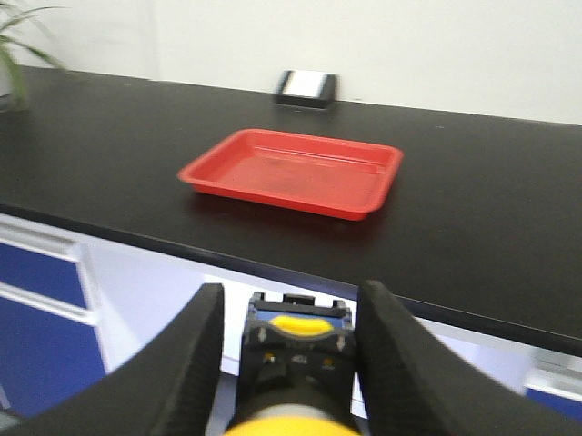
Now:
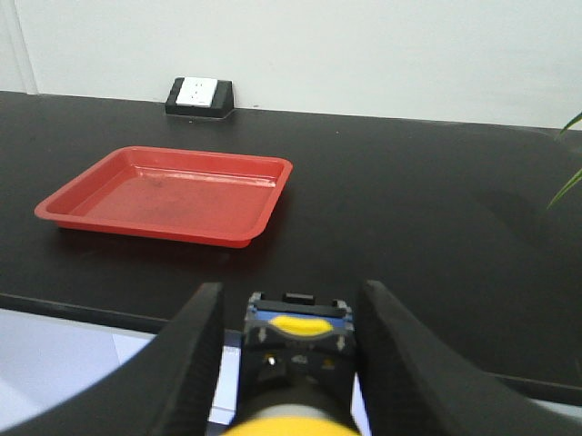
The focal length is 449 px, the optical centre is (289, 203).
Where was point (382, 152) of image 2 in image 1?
[487, 147]
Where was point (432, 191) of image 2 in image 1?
[541, 185]
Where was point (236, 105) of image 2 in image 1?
[338, 98]
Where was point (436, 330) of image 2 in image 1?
[549, 306]
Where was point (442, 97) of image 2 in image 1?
[551, 98]
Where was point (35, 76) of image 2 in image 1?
[160, 65]
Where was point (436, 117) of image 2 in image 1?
[543, 118]
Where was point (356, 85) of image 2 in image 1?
[460, 82]
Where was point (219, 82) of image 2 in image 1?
[327, 75]
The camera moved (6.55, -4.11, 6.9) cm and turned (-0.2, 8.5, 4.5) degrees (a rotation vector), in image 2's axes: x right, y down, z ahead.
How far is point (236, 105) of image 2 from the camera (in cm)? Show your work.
Same point in image 1: (338, 98)
Lens distortion: small
Without the rotation = (338, 98) rotated by (0.2, -8.5, -4.5) degrees = (263, 96)
Shift in x = 263 - 236 = 27 px
Pixels from centre = 263 - 289 = -26 px
Depth = (focal length × move right - pixels from centre × move ahead) / shift = (449 × 6.55 - (-26) × 6.9) / 27 = (2940.95 - (-179.4)) / 27 = 3120.35 / 27 = 115.6 cm
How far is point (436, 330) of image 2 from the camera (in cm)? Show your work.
Same point in image 1: (549, 306)
Lens distortion: small
Without the rotation = (549, 306) rotated by (0.2, -8.5, -4.5) degrees = (473, 280)
Shift in y = 280 - 330 = -50 px
Pixels from centre = 280 - 203 = 77 px
Depth = (focal length × move down - pixels from centre × move ahead) / shift = (449 × (-4.11) - 77 × 6.9) / (-50) = (-1845.39 - 531.3) / (-50) = -2376.69 / (-50) = 47.5 cm
